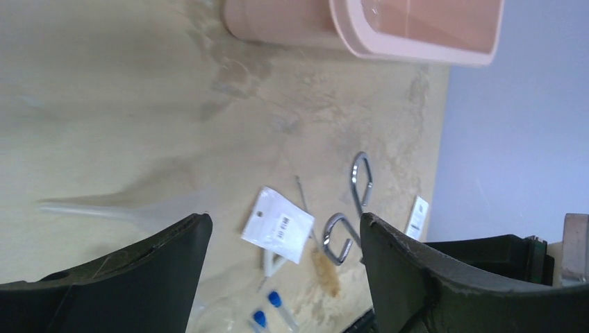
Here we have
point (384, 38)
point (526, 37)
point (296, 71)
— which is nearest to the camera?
point (384, 38)

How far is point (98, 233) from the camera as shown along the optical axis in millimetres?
212

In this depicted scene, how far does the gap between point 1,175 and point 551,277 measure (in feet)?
1.107

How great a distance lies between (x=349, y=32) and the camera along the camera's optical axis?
0.148 meters

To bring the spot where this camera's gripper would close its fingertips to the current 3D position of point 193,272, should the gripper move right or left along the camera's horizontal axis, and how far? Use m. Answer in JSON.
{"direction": "left", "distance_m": 0.036}

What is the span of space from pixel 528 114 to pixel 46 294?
71.2 cm

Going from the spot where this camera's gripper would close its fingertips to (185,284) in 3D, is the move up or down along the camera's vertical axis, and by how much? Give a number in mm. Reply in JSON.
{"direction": "down", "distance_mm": 20}

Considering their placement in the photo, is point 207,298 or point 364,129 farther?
point 364,129

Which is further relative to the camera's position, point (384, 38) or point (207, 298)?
point (207, 298)

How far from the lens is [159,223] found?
0.242m

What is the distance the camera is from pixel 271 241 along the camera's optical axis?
1.046ft

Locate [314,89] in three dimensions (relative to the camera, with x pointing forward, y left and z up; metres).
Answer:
(0.344, -0.018, 0.092)

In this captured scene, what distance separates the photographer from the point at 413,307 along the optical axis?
8.1 centimetres

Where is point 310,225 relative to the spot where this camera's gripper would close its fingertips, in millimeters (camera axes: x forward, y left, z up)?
(223, -22, -44)

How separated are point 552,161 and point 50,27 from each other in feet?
2.376

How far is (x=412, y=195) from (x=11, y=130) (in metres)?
0.598

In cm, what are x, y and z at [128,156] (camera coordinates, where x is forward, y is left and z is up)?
(21.6, 12.4, 0.9)

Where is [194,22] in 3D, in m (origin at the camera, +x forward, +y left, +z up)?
(0.232, 0.082, 0.115)

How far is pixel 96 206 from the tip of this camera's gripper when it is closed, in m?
0.147

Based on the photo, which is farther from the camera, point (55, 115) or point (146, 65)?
point (146, 65)

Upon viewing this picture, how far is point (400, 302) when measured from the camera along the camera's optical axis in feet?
0.300

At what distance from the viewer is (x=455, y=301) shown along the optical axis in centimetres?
6.0

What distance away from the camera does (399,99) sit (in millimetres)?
494

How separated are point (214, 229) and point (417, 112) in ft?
1.433

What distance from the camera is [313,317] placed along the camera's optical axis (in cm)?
43.3

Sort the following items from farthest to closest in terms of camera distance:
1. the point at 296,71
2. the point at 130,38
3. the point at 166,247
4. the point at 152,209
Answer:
the point at 296,71 → the point at 152,209 → the point at 130,38 → the point at 166,247

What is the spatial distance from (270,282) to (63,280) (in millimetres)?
307
